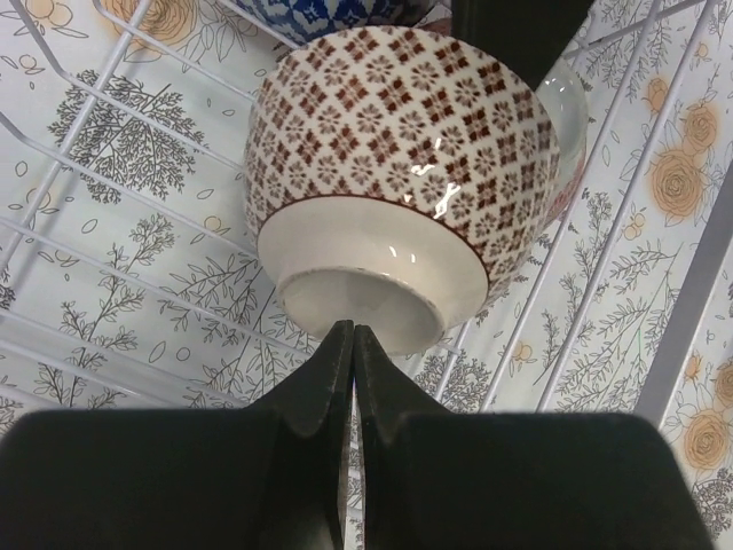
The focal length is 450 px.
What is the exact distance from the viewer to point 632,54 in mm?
268

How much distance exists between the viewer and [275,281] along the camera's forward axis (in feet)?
0.473

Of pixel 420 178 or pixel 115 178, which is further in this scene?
pixel 115 178

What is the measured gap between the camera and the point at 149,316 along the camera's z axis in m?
0.204

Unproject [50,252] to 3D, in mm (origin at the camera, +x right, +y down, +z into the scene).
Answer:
(-133, -12, 193)

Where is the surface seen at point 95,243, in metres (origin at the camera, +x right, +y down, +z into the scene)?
(-0.116, -0.016, 0.197)

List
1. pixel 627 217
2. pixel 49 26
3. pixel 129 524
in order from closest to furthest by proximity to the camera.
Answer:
pixel 129 524 < pixel 49 26 < pixel 627 217

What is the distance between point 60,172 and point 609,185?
292 mm

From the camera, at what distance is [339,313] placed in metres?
0.138

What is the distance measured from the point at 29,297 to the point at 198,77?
0.402 feet

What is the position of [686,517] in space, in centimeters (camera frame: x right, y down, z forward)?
(2.2, 1.6, 3.0)

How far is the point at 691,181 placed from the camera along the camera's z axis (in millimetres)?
286

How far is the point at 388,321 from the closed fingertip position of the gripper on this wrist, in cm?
1.8

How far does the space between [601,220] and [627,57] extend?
0.101 meters

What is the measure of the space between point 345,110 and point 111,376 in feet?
0.533

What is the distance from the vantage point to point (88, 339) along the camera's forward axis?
0.648 feet

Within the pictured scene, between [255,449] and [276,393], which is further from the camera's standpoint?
[276,393]

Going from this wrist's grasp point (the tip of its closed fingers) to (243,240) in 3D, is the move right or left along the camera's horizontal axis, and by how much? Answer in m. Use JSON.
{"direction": "left", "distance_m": 0.053}

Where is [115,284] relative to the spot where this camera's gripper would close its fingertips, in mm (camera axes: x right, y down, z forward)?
(-107, -16, 50)

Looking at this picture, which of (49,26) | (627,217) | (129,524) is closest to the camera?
(129,524)

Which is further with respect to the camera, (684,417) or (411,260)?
(684,417)

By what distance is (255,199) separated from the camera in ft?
0.450

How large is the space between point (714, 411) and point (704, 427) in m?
0.013

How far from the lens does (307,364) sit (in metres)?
0.104

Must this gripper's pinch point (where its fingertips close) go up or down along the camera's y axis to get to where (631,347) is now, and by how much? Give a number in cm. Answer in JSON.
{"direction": "down", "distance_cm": 2.5}

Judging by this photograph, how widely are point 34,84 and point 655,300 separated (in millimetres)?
353

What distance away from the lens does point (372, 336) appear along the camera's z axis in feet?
0.424
